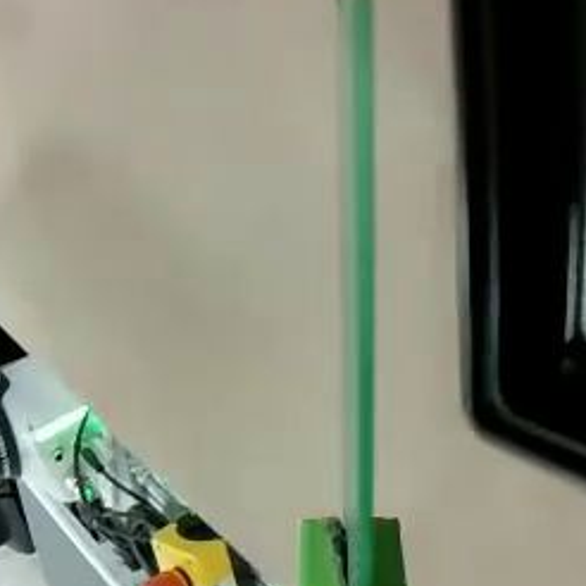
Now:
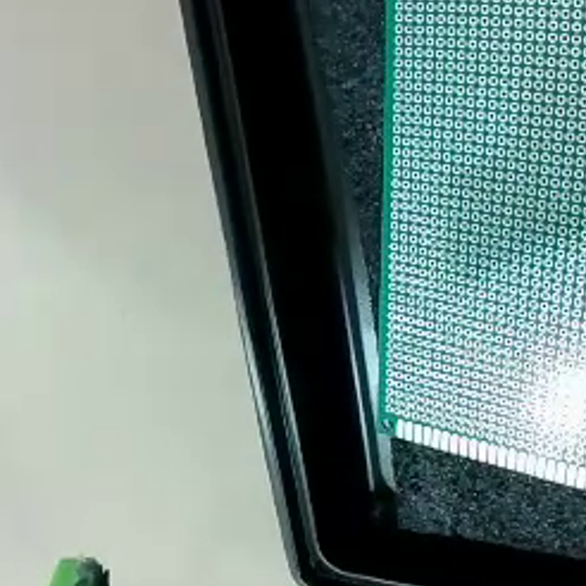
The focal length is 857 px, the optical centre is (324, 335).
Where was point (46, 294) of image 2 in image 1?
[281, 91]
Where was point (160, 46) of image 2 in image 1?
out of view
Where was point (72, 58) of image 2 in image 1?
out of view
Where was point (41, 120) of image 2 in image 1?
out of view
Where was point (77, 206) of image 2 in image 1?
[321, 2]
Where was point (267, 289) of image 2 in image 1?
[488, 91]
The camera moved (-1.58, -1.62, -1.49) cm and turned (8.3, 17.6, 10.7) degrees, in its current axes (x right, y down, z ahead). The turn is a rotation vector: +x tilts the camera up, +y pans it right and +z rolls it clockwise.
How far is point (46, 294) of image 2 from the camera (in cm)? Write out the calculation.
Match in image 1: (281, 91)
Lens distortion: too large to triangulate
Estimated depth ≈ 29.2 cm
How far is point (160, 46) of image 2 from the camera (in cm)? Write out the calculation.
Match in image 1: out of view, so can't triangulate
Estimated depth ≈ 23.0 cm
